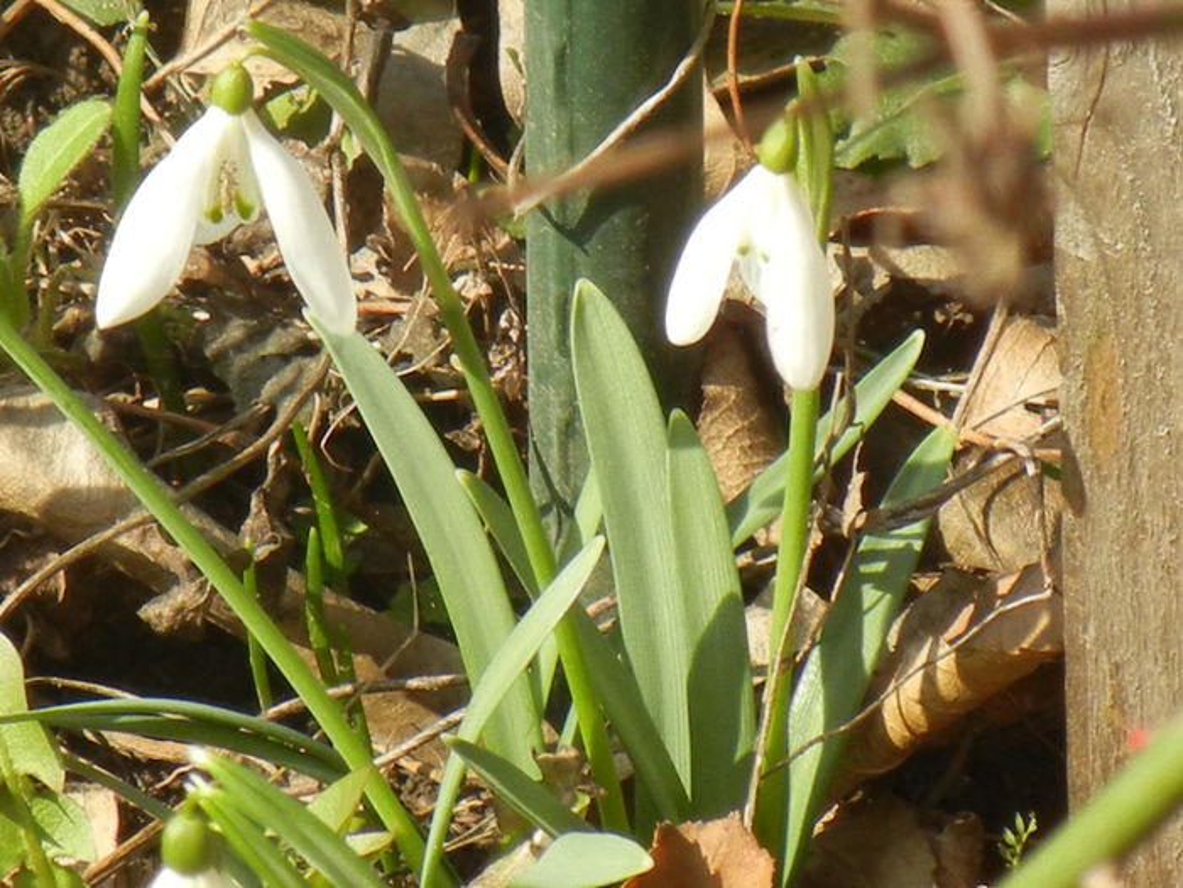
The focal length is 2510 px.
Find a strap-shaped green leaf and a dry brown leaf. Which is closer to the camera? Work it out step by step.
Strap-shaped green leaf: at (636, 508), depth ≈ 40.5 cm
Dry brown leaf: at (1006, 493), depth ≈ 47.1 cm
Comparison: 40.5 < 47.1
Answer: strap-shaped green leaf
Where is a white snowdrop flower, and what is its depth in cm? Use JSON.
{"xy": [217, 205], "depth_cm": 36.4}
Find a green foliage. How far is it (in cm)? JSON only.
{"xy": [441, 531], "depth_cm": 40.0}
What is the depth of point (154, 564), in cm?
47.9
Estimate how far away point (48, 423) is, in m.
0.492
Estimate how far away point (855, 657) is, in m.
0.414
